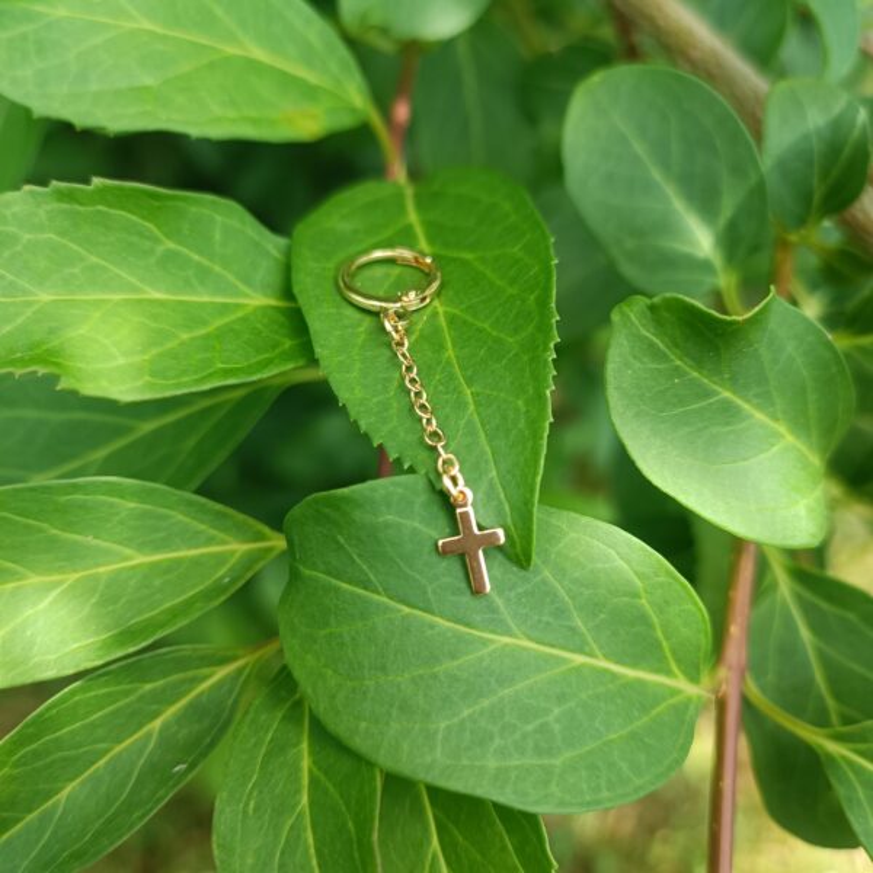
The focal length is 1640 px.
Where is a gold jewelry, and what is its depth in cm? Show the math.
Location: (422, 405)
Edge pixels: (379, 250), (486, 591)
Apparent size = sqrt((486 - 379)^2 + (591 - 250)^2) = 357 px
Physical size ≈ 4.1 cm
Distance = focal length * physical size / apparent size = 1640 * 4.1 / 357 = 18.8 cm
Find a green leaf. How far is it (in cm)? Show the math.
Location: (492, 651)
Edge pixels: (288, 587), (696, 715)
Apparent size = sqrt((696 - 288)^2 + (715 - 587)^2) = 428 px
Physical size ≈ 4.8 cm
Distance = focal length * physical size / apparent size = 1640 * 4.8 / 428 = 18.4 cm
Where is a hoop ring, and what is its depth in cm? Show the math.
Location: (403, 297)
Edge pixels: (338, 282), (441, 278)
Apparent size = sqrt((441 - 338)^2 + (282 - 278)^2) = 103 px
Physical size ≈ 1.3 cm
Distance = focal length * physical size / apparent size = 1640 * 1.3 / 103 = 20.7 cm
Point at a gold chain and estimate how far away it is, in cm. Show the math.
Location: (425, 409)
Edge pixels: (387, 310), (461, 505)
Apparent size = sqrt((461 - 387)^2 + (505 - 310)^2) = 209 px
Physical size ≈ 2.4 cm
Distance = focal length * physical size / apparent size = 1640 * 2.4 / 209 = 18.8 cm
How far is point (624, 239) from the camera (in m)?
0.229
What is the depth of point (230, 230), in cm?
21.3
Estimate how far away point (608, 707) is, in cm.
18.8
